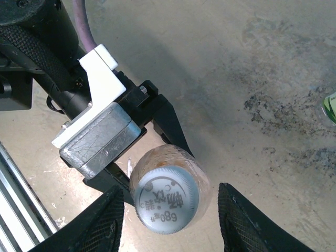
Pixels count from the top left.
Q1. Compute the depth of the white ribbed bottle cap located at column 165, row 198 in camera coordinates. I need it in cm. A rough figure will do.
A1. Roughly 10 centimetres from the viewpoint.

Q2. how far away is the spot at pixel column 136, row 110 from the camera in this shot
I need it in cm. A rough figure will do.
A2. Depth: 18 centimetres.

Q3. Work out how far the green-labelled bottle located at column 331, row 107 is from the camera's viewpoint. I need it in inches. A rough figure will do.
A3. About 12 inches.

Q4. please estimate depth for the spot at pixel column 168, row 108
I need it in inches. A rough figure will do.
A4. It's roughly 7 inches from the lens.

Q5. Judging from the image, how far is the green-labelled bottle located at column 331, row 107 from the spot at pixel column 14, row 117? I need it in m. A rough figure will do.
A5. 0.55 metres or so.

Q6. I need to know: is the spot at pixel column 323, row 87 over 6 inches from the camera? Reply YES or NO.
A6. YES.

